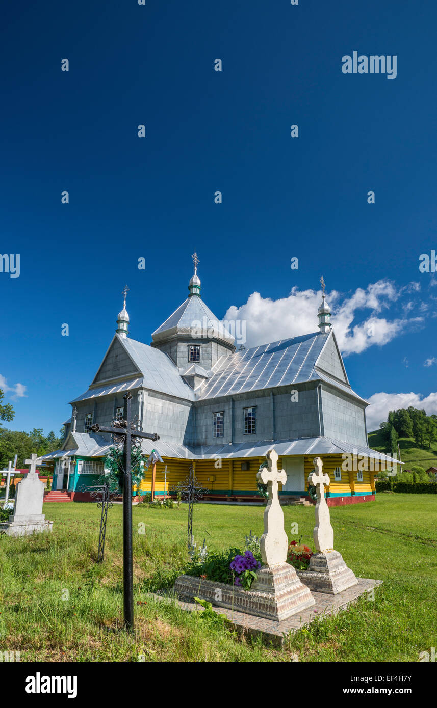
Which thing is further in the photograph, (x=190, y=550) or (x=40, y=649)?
(x=190, y=550)

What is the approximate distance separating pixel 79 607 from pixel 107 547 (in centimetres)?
471

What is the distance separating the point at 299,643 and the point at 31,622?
3.45 metres

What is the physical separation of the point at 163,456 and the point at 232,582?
20.8m

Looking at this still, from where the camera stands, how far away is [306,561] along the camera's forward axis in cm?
813

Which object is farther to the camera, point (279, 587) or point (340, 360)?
point (340, 360)

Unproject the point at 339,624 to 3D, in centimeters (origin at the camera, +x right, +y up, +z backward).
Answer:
(174, -389, -577)

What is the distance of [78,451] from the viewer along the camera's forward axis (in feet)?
87.4

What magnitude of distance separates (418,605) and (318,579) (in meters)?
1.66

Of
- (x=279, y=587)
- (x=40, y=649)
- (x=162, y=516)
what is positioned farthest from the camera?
(x=162, y=516)

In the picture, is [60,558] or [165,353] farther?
[165,353]

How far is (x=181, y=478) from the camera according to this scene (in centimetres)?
3000

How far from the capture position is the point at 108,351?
110 ft

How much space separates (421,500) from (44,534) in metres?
26.1

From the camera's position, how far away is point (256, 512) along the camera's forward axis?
20.0 meters

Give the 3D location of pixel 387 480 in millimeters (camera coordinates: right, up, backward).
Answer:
(19105, -14300, -45344)

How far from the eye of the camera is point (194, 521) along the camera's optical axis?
16.2 m

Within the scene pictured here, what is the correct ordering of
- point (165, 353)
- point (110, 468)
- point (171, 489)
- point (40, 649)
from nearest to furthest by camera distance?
point (40, 649) → point (110, 468) → point (171, 489) → point (165, 353)

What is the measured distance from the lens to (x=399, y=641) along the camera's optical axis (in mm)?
5262

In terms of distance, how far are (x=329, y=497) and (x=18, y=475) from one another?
3384cm

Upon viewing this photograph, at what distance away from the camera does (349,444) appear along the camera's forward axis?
2655 centimetres

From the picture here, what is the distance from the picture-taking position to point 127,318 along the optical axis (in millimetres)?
37656

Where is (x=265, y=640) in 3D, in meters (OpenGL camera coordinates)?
(0.62, -3.81, -5.35)
